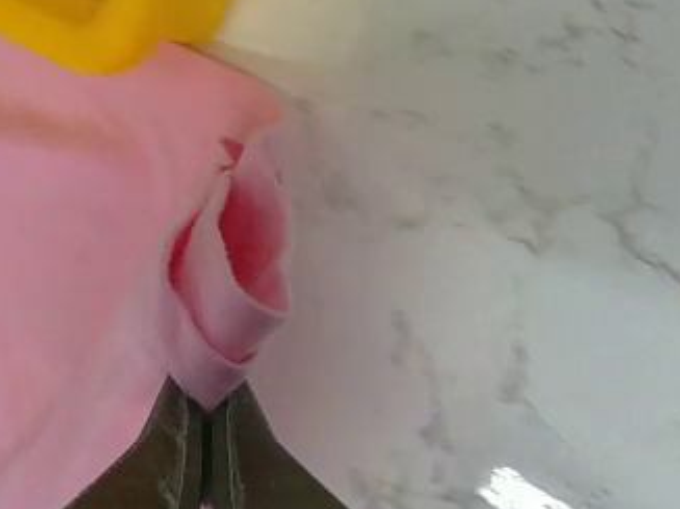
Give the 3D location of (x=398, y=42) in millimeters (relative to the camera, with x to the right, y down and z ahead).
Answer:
(16, -59, 234)

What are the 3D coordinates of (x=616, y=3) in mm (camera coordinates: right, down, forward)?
(67, -61, 211)

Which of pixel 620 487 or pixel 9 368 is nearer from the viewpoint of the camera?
pixel 620 487

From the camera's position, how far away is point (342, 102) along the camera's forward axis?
0.242m

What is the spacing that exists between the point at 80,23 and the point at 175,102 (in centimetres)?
5.4

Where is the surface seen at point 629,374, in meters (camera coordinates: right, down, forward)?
(0.072, 0.031, 0.218)

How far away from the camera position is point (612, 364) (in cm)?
21.9

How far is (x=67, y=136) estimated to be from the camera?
0.273 metres

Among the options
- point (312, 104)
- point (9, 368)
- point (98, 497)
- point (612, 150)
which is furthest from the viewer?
point (9, 368)

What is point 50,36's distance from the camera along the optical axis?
0.670ft

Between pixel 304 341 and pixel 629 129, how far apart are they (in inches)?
4.26

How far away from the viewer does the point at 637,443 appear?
21.9cm

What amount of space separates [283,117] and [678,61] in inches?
4.17

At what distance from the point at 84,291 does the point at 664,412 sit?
7.24 inches

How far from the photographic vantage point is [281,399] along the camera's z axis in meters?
0.258

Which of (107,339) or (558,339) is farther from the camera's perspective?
(107,339)

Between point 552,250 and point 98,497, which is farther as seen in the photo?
point 552,250

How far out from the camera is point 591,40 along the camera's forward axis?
21.4 cm

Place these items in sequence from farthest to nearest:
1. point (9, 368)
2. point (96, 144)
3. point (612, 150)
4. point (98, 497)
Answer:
1. point (9, 368)
2. point (96, 144)
3. point (612, 150)
4. point (98, 497)

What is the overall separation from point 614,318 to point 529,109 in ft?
0.191

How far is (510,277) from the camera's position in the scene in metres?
0.227

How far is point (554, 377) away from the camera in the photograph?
8.87 inches

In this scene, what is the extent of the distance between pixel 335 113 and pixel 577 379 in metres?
0.100
